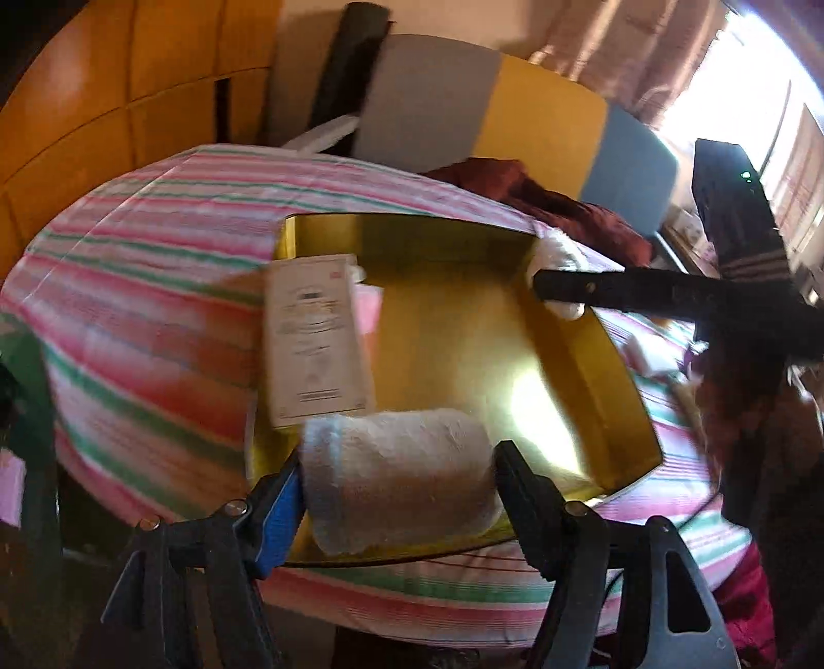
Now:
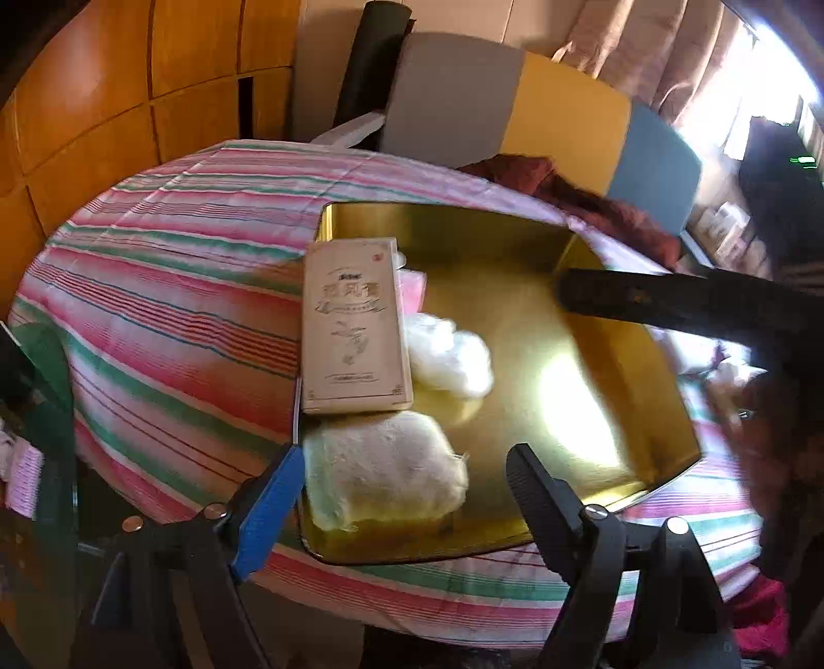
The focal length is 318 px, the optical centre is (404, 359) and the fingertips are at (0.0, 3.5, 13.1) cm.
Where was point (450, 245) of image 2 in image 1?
[414, 251]
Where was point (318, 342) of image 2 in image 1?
[280, 359]
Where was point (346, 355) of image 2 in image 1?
[307, 374]
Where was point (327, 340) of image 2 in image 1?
[289, 358]
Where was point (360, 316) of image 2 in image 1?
[320, 335]
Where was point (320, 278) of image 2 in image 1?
[281, 296]
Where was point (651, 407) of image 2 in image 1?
[610, 412]
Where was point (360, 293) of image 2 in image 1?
[319, 312]
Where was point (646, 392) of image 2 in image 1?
[605, 397]
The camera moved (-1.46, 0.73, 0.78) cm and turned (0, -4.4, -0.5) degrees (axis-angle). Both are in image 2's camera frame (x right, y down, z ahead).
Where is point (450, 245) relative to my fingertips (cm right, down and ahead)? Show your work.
Same point in image 1: (414, 251)
Lens distortion: too large to triangulate
Estimated depth ≈ 31.1 cm
Right of the camera ≈ 4.7 cm
Down from the camera ≈ -11.9 cm
Offset = (right, down, depth) − fingertips = (4.7, -11.9, 31.1) − (0.0, 3.5, 13.1) = (4.7, -15.4, 18.0) cm
Would closing now pinch that exact spot? no
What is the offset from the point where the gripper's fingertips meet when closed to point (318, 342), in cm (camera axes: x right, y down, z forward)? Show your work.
Same point in image 1: (280, 359)
Lens distortion: too large to triangulate
Estimated depth ≈ 15.1 cm
Right of the camera = (x − centre x) × depth / focal length = (318 − 404) × 15.1 / 318 = -4.1 cm
Down from the camera = (y − centre y) × depth / focal length = (342 − 359) × 15.1 / 318 = -0.8 cm
Offset = (right, down, depth) − fingertips = (-4.1, -0.8, 15.1) − (0.0, 3.5, 13.1) = (-4.1, -4.3, 2.0) cm
Would closing now pinch that exact spot? no
